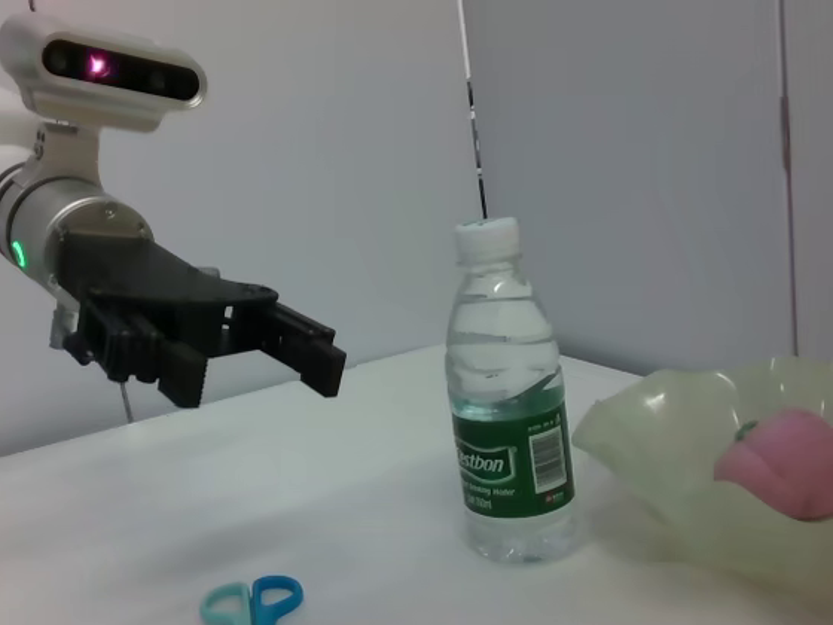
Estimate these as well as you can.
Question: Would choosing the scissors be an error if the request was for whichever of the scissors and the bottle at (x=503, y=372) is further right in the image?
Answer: yes

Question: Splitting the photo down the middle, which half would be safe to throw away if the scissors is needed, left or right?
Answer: right

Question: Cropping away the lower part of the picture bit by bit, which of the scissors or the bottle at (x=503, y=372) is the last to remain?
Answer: the bottle

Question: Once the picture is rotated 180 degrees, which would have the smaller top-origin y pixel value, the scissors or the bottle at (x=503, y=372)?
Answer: the scissors

